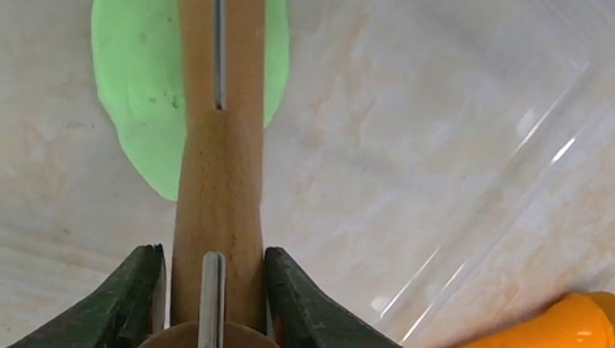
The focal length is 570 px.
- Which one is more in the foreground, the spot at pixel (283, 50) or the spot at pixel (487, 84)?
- The spot at pixel (283, 50) sits closer.
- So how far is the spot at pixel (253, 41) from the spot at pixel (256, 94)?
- They're about 17 millimeters apart.
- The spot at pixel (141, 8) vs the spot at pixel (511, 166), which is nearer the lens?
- The spot at pixel (141, 8), I think.
